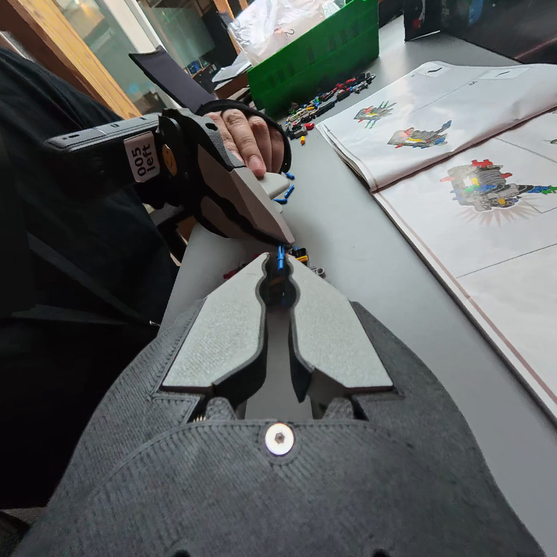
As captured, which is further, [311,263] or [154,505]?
[311,263]

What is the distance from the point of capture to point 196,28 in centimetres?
484.0

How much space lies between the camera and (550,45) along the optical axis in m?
0.236

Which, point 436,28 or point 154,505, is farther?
point 436,28

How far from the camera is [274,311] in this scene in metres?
0.221

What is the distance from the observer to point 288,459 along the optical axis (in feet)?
0.154

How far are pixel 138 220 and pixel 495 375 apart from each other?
399 millimetres

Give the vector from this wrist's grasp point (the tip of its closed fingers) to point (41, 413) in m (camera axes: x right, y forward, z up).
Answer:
(-0.225, 0.069, -0.142)

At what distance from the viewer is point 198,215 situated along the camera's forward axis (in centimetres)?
22.7

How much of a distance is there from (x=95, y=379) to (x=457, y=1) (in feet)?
2.407

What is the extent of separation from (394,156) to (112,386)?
0.307 metres

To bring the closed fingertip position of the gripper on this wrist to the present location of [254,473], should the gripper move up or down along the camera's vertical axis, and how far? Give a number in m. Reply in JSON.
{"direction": "down", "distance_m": 0.051}

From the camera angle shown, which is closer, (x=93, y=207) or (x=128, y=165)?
(x=128, y=165)

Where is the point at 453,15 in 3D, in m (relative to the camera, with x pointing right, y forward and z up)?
(0.285, 0.380, 0.427)

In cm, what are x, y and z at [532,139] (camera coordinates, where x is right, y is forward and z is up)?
(21.7, 19.9, 11.9)

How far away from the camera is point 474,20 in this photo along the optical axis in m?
0.338

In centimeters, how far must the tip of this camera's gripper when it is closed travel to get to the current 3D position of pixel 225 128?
13.0

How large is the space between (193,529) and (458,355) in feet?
0.516

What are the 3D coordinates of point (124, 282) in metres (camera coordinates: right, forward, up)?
(-0.198, 0.301, -0.005)

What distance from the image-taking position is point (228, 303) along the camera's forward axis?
0.094 metres

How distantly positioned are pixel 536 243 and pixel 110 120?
1.633 feet

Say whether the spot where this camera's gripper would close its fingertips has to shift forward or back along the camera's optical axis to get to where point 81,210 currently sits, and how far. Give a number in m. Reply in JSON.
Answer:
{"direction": "forward", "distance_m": 0.113}

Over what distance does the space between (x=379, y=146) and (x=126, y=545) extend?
357 millimetres

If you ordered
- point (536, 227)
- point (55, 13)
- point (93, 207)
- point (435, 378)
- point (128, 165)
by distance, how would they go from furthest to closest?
point (55, 13), point (93, 207), point (128, 165), point (536, 227), point (435, 378)

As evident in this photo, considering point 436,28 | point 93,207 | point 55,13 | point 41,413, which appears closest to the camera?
point 41,413

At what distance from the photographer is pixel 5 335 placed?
20.0 centimetres

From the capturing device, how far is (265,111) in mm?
574
